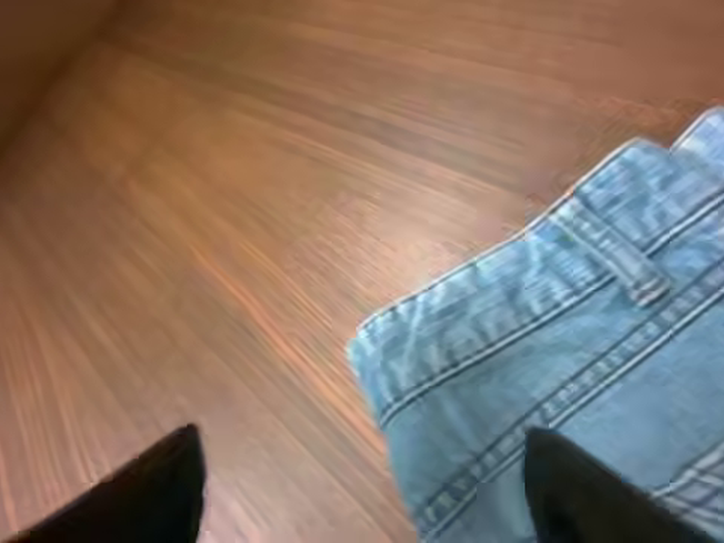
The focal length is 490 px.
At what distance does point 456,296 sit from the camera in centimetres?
18.5

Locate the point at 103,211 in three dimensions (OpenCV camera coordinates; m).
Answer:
(-0.208, -0.048, 0.398)

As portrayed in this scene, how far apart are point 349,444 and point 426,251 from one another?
3.95 inches

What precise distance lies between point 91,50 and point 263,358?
460 mm

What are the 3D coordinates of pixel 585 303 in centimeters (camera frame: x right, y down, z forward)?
(7.8, 1.1, 16.8)

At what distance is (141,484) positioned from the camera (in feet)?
0.226

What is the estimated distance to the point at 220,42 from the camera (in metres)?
0.417

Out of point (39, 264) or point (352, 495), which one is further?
point (39, 264)

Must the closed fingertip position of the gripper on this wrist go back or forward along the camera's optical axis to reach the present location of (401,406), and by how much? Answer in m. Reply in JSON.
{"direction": "forward", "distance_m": 0.079}

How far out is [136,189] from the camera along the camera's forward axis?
38.9 cm

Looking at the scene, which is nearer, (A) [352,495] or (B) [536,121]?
(A) [352,495]

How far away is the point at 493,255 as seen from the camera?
0.190 meters

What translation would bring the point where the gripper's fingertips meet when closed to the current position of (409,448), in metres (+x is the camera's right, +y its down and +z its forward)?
(0.014, 0.027, 0.074)

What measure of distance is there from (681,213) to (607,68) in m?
0.111

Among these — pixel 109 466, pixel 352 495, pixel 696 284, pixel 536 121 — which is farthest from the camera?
pixel 109 466

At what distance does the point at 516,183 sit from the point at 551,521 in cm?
18.4

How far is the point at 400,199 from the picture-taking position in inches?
10.51

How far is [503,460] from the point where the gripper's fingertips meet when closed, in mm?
83

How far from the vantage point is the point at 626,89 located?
231 millimetres

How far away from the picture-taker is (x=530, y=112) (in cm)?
25.1

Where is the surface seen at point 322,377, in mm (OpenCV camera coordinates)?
(-20, 53, 247)

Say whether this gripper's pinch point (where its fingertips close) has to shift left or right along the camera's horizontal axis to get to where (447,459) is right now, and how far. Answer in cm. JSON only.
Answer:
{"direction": "right", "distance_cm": 2.6}

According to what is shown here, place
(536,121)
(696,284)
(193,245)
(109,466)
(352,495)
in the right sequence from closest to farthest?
1. (696,284)
2. (352,495)
3. (536,121)
4. (109,466)
5. (193,245)

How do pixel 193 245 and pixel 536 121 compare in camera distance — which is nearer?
pixel 536 121

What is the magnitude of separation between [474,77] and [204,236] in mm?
197

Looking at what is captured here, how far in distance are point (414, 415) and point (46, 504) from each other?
26.5 cm

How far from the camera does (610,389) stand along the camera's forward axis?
156 millimetres
